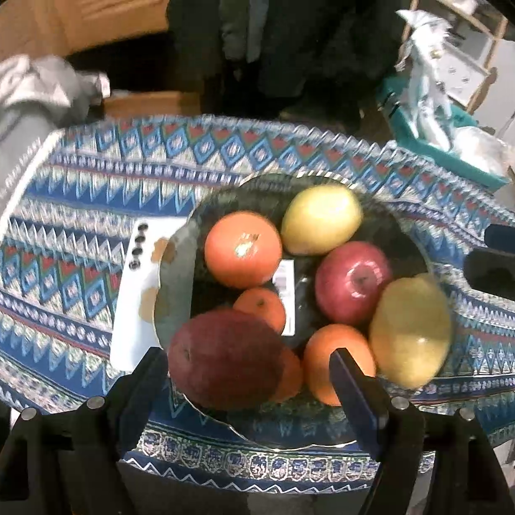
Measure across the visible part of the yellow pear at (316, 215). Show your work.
Real size ≈ 5.7 cm
Edge pixels: (302, 190), (335, 247)
Apparent size = √((335 − 302)² + (247 − 190)²) = 66 px
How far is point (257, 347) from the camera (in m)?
0.145
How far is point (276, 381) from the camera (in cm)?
15.2
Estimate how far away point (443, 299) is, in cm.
14.1
